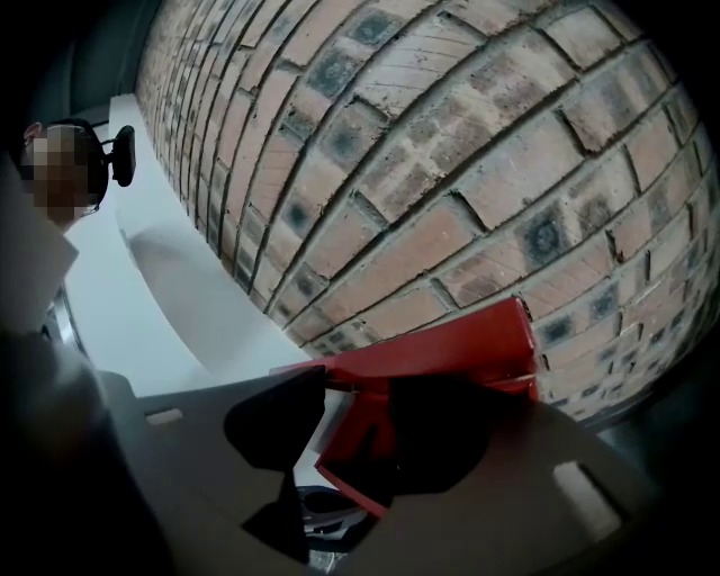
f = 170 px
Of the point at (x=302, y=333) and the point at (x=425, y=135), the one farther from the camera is the point at (x=302, y=333).
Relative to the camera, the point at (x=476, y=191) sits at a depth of 111 mm.
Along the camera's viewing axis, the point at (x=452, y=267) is 152 mm out.
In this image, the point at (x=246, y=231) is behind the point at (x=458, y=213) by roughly 122 mm.
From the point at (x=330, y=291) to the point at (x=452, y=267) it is 161 mm.
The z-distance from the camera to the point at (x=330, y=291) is 240 mm.
